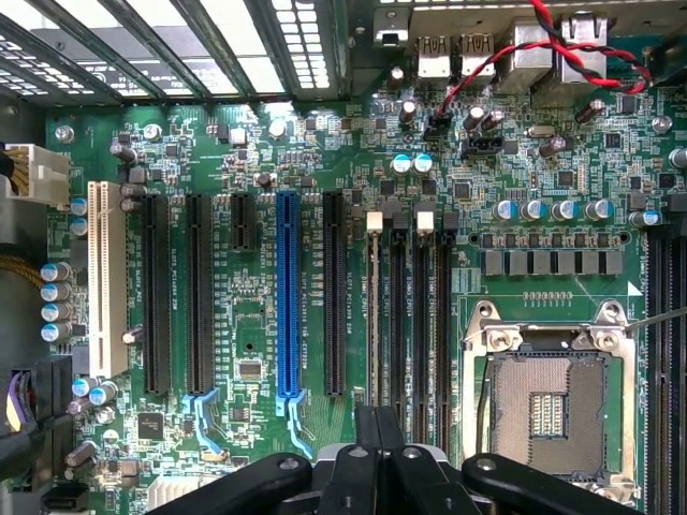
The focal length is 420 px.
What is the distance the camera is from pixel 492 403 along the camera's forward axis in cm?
18.9

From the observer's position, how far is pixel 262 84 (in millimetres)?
178

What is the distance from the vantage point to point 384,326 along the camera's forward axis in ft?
0.627

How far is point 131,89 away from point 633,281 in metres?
0.238

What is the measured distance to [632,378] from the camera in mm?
186

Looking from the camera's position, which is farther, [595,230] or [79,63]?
[595,230]

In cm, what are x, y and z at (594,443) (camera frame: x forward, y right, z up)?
(18.7, 11.3, -8.1)

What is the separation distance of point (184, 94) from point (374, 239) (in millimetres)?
107

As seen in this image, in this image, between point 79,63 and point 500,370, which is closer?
point 79,63

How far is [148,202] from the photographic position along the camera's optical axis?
187 mm

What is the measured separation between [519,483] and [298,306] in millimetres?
121

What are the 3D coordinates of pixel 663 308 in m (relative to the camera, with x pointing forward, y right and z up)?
(0.185, 0.142, -0.020)

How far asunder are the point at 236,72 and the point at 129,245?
0.093 m

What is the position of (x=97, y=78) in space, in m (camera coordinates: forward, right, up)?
(0.171, -0.101, 0.075)

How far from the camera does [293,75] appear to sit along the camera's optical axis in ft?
0.547

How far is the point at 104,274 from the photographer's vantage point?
7.17 inches

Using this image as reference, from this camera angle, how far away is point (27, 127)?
0.632 ft

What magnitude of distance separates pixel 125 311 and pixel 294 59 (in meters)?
0.133

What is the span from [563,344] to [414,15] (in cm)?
15.2

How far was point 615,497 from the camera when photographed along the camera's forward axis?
18.5 centimetres

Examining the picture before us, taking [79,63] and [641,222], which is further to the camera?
[641,222]
